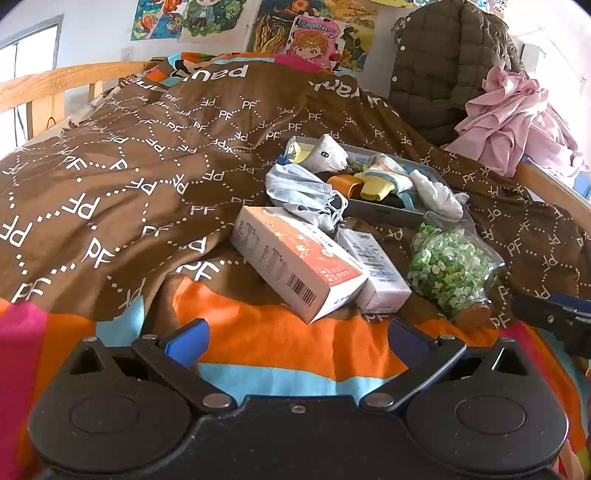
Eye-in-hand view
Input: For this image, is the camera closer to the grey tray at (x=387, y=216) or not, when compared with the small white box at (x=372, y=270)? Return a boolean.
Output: false
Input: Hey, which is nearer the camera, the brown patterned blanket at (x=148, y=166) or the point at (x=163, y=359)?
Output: the point at (x=163, y=359)
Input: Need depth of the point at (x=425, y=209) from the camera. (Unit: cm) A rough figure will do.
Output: 42cm
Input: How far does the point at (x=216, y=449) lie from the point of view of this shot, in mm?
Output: 44mm
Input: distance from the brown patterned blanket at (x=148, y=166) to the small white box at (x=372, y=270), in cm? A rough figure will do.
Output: 29cm
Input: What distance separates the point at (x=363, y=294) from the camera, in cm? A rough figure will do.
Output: 27cm
